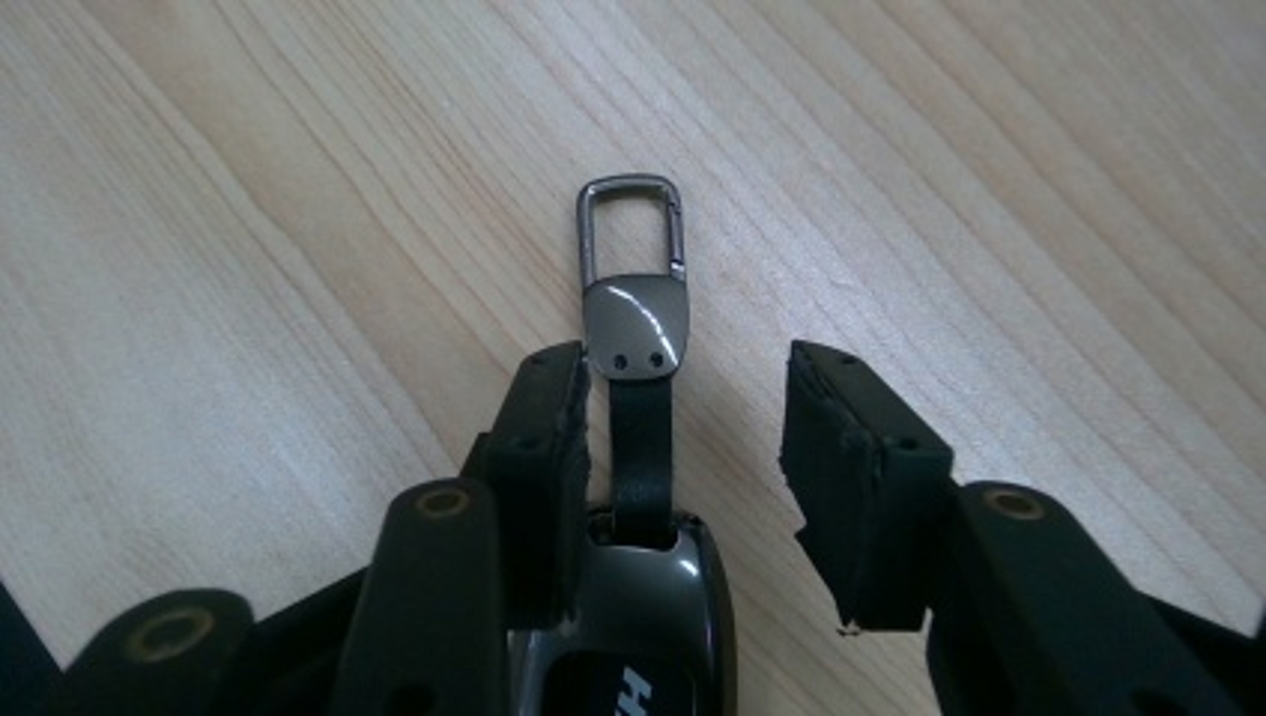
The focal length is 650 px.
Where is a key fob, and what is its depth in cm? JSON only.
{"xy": [634, 660], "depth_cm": 11.0}
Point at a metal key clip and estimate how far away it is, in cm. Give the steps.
Location: (634, 302)
Endpoints: (627, 177), (640, 380)
Size in pixels = √((640 - 627)² + (380 - 177)²) = 203 px
Real size ≈ 4.3 cm
Distance = focal length × real size / size in pixels = 650 × 4.3 / 203 = 13.8 cm
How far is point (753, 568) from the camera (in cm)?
12.9
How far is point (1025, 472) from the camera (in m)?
0.130
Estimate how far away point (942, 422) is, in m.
0.132
